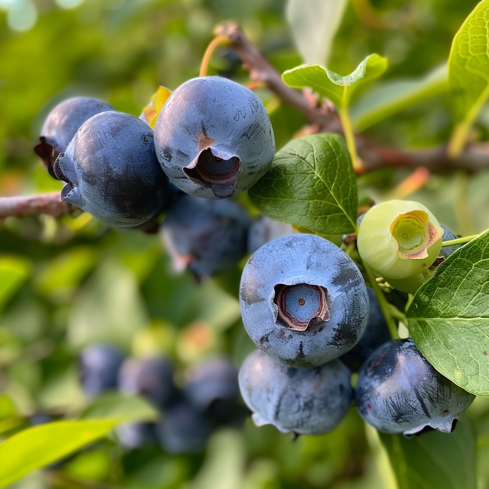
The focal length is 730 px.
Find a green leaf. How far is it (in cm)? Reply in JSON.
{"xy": [310, 185], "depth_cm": 9.9}
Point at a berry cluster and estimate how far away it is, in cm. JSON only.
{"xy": [273, 279], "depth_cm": 8.7}
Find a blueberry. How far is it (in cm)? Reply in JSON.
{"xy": [303, 300], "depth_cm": 8.8}
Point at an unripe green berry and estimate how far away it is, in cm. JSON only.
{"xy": [399, 239], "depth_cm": 9.3}
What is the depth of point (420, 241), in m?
0.093
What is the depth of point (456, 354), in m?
0.089
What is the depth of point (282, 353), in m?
0.088
